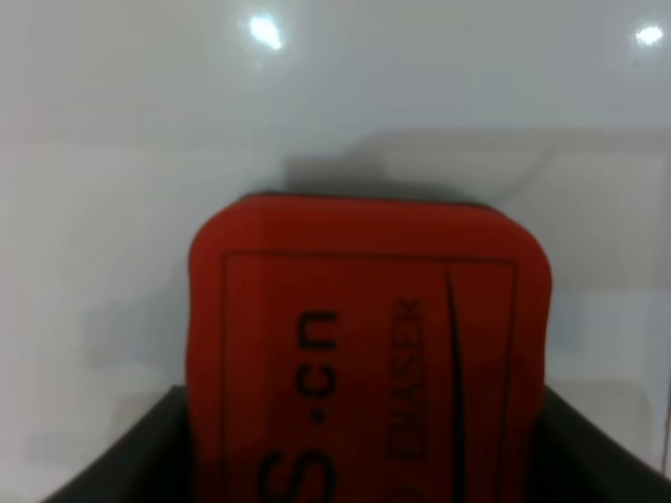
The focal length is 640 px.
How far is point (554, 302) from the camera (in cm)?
14.1
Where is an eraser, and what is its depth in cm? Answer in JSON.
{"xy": [368, 304], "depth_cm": 9.5}
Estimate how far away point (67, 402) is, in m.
0.14
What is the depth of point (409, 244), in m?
0.10
